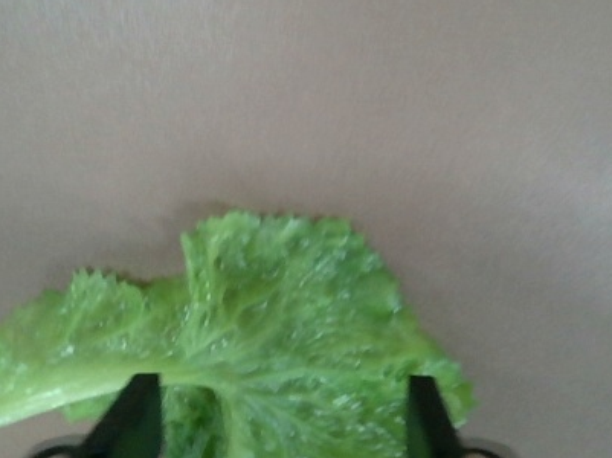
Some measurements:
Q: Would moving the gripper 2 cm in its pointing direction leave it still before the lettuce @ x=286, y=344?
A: yes
